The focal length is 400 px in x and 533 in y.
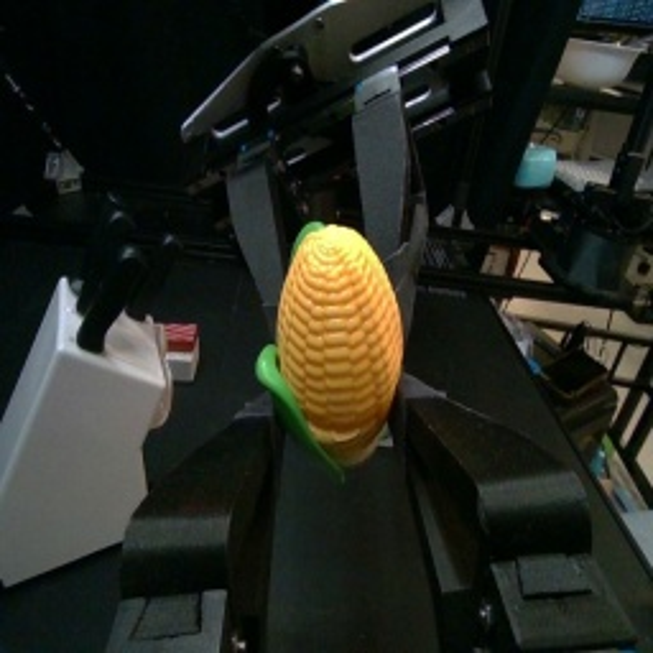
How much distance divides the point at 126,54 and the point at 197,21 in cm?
14.5

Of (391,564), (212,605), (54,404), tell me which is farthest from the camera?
(391,564)

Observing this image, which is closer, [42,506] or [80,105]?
[42,506]

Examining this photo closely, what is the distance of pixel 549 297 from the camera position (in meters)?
0.711

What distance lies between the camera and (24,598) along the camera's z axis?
0.856 ft

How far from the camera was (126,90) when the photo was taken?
756 mm

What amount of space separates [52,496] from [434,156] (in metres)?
0.794

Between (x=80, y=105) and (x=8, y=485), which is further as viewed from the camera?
(x=80, y=105)

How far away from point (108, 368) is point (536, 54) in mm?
836

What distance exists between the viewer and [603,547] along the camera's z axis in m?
0.354

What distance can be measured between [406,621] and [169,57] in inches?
30.60

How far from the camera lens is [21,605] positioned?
0.848 ft

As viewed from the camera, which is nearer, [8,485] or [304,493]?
[8,485]

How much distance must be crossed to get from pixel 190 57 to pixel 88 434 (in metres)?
0.653

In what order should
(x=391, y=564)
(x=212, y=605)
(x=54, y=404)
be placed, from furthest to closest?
(x=391, y=564)
(x=54, y=404)
(x=212, y=605)

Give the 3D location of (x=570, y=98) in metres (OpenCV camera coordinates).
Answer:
(0.596, -0.426, 0.974)

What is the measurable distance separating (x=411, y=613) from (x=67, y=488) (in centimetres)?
24.3

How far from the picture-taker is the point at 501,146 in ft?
2.698

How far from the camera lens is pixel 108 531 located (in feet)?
0.913

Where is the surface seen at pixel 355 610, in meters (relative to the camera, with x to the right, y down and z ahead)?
(0.020, 0.152, 0.285)

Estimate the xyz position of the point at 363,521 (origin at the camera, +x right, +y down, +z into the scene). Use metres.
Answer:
(0.030, 0.122, 0.335)

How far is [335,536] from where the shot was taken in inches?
12.72

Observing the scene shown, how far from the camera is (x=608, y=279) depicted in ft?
2.291
